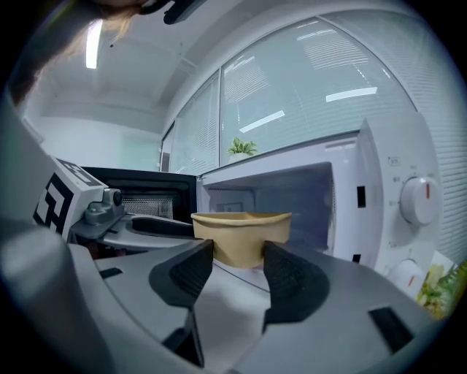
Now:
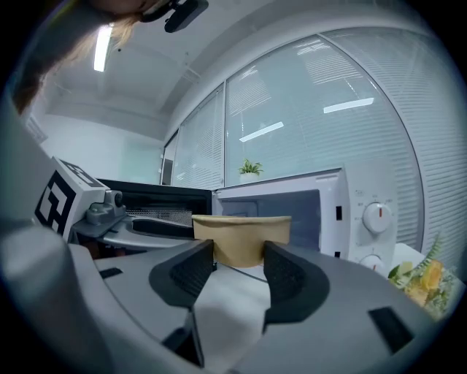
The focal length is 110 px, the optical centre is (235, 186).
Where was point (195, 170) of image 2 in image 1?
[191, 163]
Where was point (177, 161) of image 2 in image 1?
[174, 154]
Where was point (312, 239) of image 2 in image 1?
[318, 237]
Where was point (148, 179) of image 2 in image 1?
hidden
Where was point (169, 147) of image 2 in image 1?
[166, 140]
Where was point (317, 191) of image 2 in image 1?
[329, 164]
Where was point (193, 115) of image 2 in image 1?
[189, 106]
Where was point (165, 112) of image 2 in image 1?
[162, 106]
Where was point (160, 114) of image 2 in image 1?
[158, 108]
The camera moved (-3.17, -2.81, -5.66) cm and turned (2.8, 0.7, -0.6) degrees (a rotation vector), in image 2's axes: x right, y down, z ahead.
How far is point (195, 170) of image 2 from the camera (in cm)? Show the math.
Same point in image 1: (191, 163)
Lens distortion: small
Corrected for the turn = (191, 163) rotated by (-2.8, -0.7, 0.6) degrees = (190, 168)
Disparity in x = 190 − 195 = -5 px, too small to triangulate
Depth ≈ 105.6 cm
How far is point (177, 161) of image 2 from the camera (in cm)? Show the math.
Same point in image 1: (174, 154)
Lens distortion: too large to triangulate
Depth ≈ 142.1 cm
